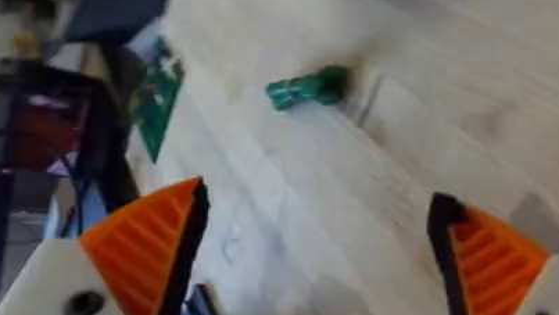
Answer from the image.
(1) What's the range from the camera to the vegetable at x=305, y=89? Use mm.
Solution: 427 millimetres
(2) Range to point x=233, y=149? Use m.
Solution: 0.595 metres
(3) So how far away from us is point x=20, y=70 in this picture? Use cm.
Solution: 152.6 centimetres
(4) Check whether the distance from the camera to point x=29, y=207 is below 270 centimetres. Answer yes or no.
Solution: Yes
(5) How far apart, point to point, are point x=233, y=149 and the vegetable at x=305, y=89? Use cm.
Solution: 19.0 centimetres
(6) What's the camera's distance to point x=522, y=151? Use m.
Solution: 0.279 metres
